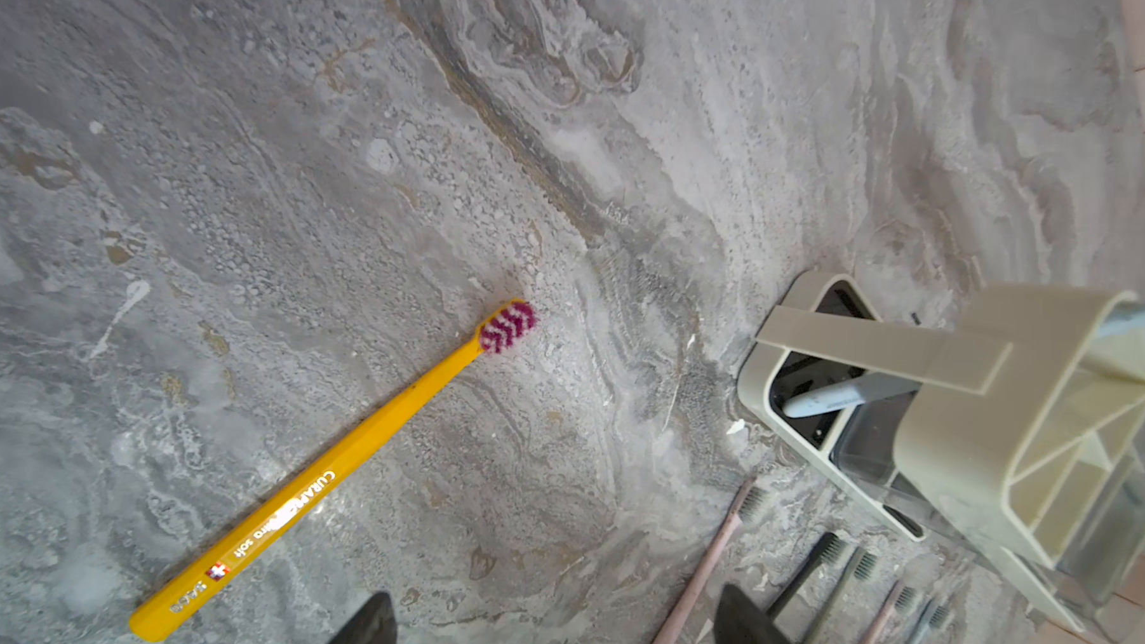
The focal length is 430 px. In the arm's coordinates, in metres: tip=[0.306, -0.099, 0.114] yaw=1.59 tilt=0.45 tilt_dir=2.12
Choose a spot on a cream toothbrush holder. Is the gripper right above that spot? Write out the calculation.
Cream toothbrush holder: pixel (947, 436)
Going straight down, the gripper lands at: (466, 434)
Error right in the picture ~ 0.147 m
Error up in the picture ~ 0.013 m
Picture right, in the arm's axes = (cos(yaw), sin(yaw)) = (cos(1.59), sin(1.59)) = (-0.019, 1.000)
Picture up, in the arm's axes = (-sin(yaw), cos(yaw)) = (-1.000, -0.019)
Move = error right * picture right + error up * picture up = 0.147 * (-0.019, 1.000) + 0.013 * (-1.000, -0.019) = (-0.016, 0.147) m
Goal = tip + move = (0.306, -0.099) + (-0.016, 0.147) = (0.290, 0.048) m
Distance to move = sqrt((-0.016)**2 + 0.147**2) = 0.148 m
Lined up (within 0.02 m)? 0.148 >= 0.02, so no
